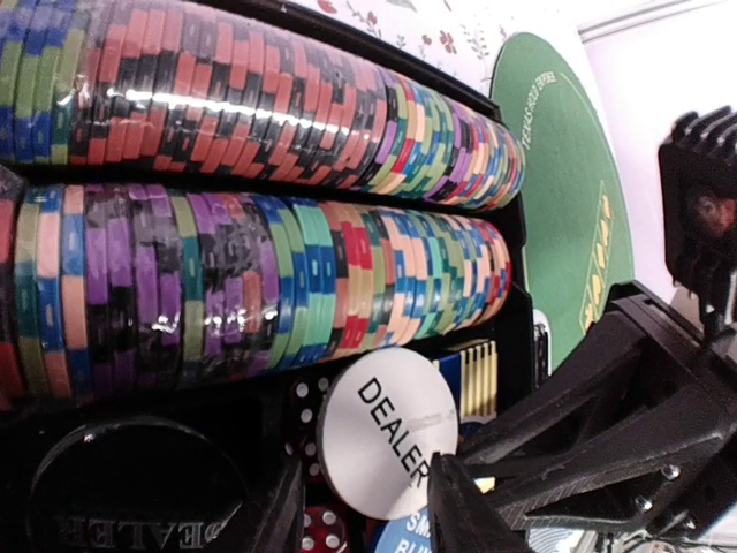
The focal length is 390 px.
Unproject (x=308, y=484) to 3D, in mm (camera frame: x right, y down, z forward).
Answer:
(-15, 54, 90)

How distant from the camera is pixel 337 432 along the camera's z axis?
8.6cm

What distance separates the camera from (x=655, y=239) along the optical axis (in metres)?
0.548

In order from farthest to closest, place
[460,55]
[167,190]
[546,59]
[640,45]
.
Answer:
1. [640,45]
2. [546,59]
3. [460,55]
4. [167,190]

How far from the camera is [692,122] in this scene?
6.9cm

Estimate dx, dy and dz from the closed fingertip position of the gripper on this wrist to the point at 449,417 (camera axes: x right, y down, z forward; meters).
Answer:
(0.025, -0.009, 0.015)

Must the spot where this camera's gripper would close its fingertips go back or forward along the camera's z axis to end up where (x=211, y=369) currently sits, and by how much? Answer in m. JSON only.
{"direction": "back", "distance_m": 0.027}

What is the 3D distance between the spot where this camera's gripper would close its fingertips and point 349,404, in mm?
21

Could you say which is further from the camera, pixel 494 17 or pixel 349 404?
pixel 494 17

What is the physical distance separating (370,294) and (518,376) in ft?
0.292

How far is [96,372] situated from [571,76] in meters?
0.520

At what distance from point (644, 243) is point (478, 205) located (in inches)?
24.45

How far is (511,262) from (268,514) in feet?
0.403

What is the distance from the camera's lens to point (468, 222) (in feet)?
0.387

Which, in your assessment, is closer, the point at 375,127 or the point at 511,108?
the point at 375,127

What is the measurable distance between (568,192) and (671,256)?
0.235m

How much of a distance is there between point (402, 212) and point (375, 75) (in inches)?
1.41

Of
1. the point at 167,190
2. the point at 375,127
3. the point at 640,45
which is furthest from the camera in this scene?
the point at 640,45

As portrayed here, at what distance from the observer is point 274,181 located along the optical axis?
0.279 feet

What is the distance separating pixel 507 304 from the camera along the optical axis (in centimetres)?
14.2

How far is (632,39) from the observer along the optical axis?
1.640 ft

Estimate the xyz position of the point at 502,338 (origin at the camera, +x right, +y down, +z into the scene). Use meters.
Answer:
(0.053, 0.025, 0.143)

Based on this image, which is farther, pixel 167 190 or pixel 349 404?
pixel 349 404

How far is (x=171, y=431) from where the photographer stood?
0.253 feet

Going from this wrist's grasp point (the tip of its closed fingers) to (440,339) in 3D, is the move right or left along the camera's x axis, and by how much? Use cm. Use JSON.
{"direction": "right", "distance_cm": 2.5}

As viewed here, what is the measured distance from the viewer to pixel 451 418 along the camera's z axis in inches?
4.29

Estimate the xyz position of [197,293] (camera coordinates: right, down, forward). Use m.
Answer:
(-0.027, 0.004, 0.060)
